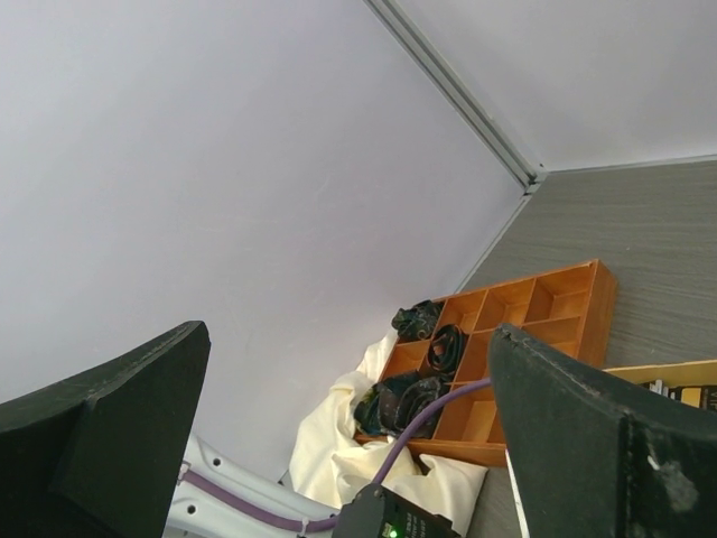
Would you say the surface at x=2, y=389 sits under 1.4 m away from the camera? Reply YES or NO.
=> YES.
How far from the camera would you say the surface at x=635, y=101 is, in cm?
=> 67.9
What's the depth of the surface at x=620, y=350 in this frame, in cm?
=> 55.4
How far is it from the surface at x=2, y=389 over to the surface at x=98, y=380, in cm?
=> 80.5
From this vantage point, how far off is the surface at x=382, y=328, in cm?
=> 93.7
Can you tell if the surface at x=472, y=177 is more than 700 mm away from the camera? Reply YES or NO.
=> YES.
